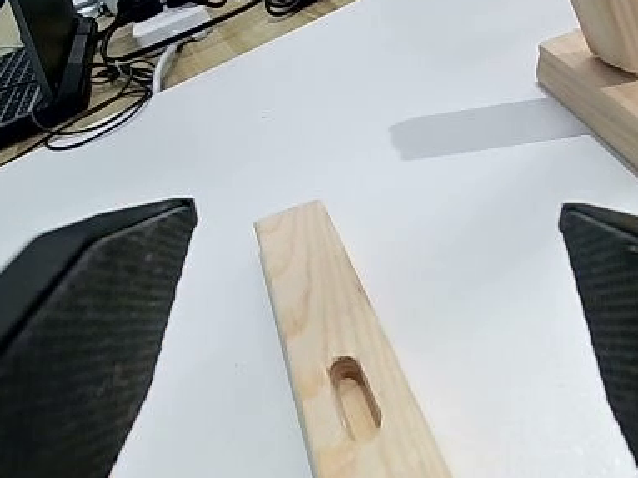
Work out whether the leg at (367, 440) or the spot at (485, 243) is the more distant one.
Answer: the spot at (485, 243)
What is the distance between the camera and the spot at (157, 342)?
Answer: approx. 8.9 cm
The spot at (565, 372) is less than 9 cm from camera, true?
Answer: no
